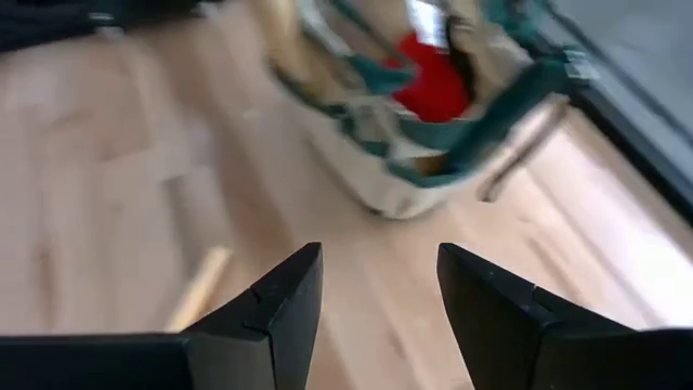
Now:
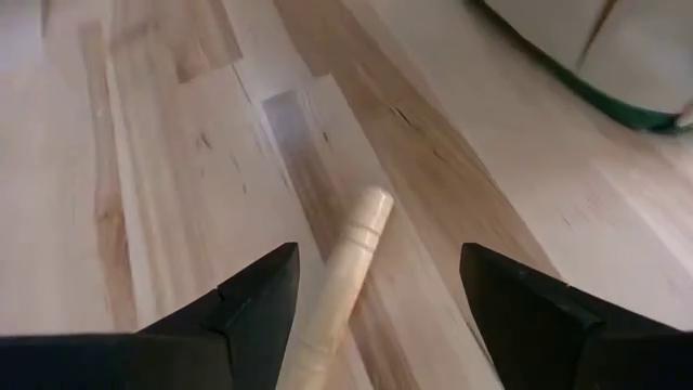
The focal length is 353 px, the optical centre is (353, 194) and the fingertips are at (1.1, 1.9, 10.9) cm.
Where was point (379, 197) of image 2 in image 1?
[222, 251]
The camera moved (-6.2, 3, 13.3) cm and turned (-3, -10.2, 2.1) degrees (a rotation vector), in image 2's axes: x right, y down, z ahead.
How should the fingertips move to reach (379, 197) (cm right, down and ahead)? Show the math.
Match in image 1: (222, 251)
Lens distortion: small
Without the rotation = (222, 251) rotated by (3, 10.2, -2.1) degrees = (292, 233)
Shift in x = 292 - 379 = -87 px
Pixels from centre = 292 - 353 = -61 px
Depth = (focal length * move right - pixels from centre * move ahead) / shift = (353 * (-6.2) - (-61) * 13.3) / (-87) = (-2188.6 - (-811.3)) / (-87) = -1377.3 / (-87) = 15.8 cm
Right of the camera = (x - centre x) * depth / focal length = (379 - 353) * 15.8 / 353 = 1.2 cm
Down from the camera = (y - centre y) * depth / focal length = (197 - 194) * 15.8 / 353 = 0.1 cm
Offset = (right, down, depth) - fingertips = (1.2, 0.1, 15.8) - (1.1, 1.9, 10.9) = (0.1, -1.8, 4.9) cm
Between the fingers? no
